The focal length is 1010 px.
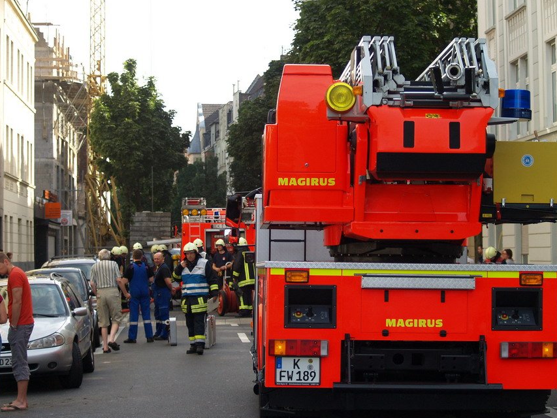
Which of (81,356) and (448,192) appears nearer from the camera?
(448,192)

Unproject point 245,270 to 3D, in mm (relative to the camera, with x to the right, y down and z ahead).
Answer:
(-727, 1375, 22427)

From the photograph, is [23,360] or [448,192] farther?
[23,360]

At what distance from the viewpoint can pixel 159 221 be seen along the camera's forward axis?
167ft

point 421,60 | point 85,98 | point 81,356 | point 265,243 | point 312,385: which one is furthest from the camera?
point 85,98

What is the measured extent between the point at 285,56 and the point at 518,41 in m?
14.5

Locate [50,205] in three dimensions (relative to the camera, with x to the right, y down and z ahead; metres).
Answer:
(-12.26, -0.19, 54.16)

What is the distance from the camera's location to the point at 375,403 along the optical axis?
773cm

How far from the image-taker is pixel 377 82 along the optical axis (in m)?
8.17

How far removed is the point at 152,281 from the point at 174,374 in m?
6.28

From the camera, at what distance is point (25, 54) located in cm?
4622

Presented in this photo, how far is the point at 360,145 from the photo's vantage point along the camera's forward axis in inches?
321

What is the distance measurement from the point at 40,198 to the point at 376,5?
2578 centimetres

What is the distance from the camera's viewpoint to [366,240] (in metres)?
8.64

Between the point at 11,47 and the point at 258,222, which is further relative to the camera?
the point at 11,47

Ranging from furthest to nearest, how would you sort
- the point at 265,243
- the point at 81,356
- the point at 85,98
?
1. the point at 85,98
2. the point at 81,356
3. the point at 265,243

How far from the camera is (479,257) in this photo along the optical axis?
2260cm

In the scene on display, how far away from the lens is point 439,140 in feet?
25.8

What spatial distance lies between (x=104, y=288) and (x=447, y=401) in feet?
35.7

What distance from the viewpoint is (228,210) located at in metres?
11.4

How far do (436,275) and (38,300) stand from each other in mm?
7367

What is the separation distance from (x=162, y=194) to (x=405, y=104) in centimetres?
5563

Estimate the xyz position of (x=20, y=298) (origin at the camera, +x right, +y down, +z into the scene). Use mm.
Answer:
(-2808, 977, 10954)
